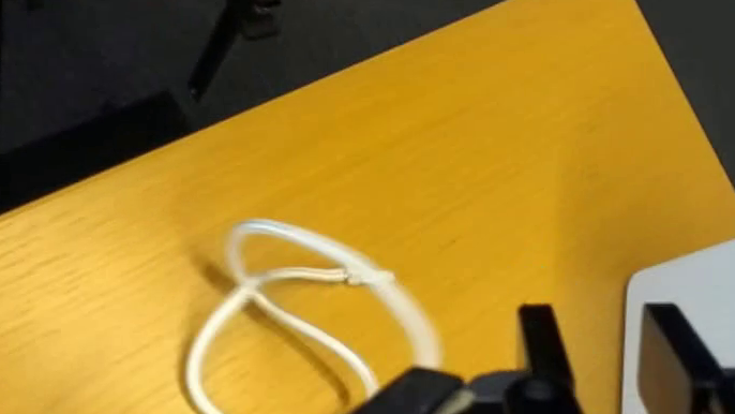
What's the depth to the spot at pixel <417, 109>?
Roughly 47.4 cm.
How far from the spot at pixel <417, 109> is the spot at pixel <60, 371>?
Best guess: 23.8 cm.
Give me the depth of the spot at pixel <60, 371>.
It's about 35.7 cm away.
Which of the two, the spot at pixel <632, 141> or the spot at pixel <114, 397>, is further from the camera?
That's the spot at pixel <632, 141>.
